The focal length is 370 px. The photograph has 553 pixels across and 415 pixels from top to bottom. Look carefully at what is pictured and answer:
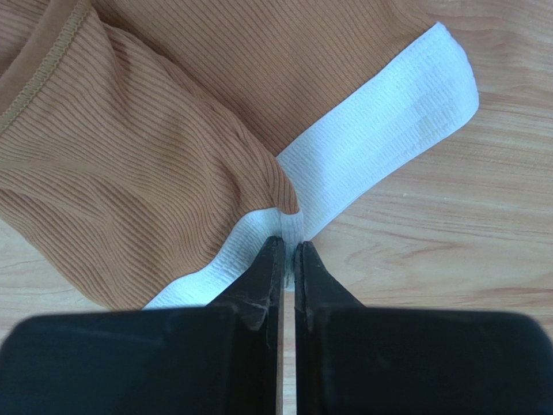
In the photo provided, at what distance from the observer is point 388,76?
0.137 metres

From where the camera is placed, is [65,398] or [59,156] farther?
[59,156]

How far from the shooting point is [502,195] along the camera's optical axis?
161 millimetres

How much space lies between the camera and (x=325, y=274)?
103 millimetres

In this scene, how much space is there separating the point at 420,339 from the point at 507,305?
189 mm

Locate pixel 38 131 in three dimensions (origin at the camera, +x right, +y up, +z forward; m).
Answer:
(-0.077, 0.025, 0.123)

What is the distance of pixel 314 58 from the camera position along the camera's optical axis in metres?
0.133

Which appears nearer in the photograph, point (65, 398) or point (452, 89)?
point (65, 398)

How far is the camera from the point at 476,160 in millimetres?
154

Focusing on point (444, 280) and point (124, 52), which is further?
point (444, 280)

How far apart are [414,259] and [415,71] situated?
8.4cm

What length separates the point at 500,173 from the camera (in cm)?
15.7

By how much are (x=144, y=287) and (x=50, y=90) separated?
80mm

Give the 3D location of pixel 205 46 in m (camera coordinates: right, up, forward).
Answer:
(-0.024, 0.056, 0.131)

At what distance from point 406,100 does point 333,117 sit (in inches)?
1.13

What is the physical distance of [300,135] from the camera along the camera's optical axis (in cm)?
14.4

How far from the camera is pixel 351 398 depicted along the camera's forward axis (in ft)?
0.097

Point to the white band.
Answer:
(380, 129)
